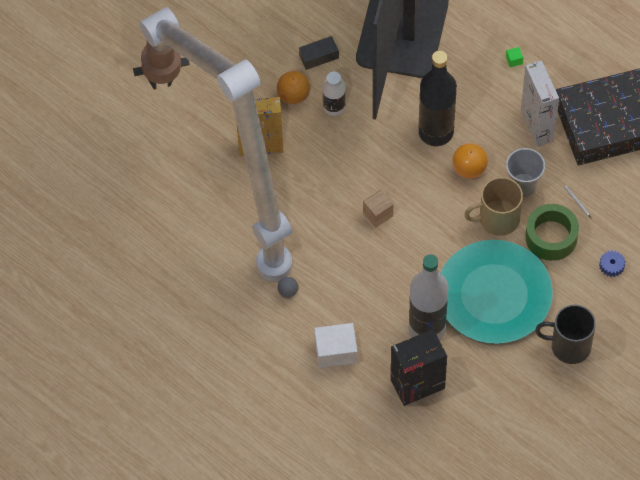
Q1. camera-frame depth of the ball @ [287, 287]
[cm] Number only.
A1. 548

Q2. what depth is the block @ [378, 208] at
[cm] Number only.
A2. 555

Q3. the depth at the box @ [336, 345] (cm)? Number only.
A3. 540

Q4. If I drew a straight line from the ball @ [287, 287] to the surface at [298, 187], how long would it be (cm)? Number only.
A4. 26

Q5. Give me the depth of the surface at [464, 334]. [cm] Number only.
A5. 545

